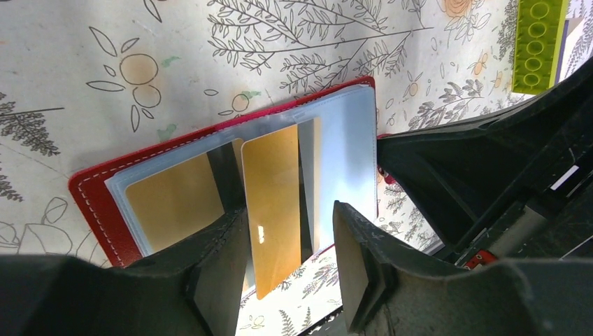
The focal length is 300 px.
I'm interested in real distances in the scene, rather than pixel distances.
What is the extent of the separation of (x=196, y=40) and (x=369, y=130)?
10.7 centimetres

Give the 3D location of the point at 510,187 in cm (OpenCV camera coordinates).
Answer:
(8.6, 0.6, 12.0)

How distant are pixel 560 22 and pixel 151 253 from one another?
0.34 meters

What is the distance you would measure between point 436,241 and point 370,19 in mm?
247

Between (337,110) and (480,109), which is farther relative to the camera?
(480,109)

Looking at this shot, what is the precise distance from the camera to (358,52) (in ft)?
0.56

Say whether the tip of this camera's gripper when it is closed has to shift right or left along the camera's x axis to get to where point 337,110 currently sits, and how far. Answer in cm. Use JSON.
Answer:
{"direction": "right", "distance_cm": 2.3}

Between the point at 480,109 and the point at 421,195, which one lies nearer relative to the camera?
the point at 421,195

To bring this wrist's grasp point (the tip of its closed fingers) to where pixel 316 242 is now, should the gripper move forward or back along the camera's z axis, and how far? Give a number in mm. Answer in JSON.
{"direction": "forward", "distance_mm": 35}

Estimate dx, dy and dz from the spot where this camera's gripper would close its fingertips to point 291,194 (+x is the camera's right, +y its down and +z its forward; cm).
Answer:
(-0.1, -0.7, 0.7)

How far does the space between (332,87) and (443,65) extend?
110 millimetres

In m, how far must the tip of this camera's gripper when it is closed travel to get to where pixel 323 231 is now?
0.04

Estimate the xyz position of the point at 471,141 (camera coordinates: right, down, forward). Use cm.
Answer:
(8.0, -1.4, 13.8)

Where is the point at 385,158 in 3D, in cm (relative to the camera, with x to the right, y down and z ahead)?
(5.4, -0.8, 18.7)

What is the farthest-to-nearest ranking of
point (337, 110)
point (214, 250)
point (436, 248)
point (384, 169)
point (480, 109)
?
point (436, 248) > point (480, 109) > point (384, 169) > point (337, 110) > point (214, 250)

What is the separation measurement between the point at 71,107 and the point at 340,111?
0.12 m

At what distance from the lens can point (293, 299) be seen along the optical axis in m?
0.21

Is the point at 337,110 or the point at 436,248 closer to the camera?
the point at 337,110

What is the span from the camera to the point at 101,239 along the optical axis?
0.386 feet

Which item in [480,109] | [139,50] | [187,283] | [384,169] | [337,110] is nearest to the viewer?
[187,283]

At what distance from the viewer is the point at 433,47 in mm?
208

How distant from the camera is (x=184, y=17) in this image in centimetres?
11.3

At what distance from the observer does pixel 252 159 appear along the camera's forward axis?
0.13 m

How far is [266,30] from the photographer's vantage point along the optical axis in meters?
0.13

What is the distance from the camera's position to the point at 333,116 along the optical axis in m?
0.16

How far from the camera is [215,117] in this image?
0.436ft

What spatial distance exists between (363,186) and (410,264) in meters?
0.12
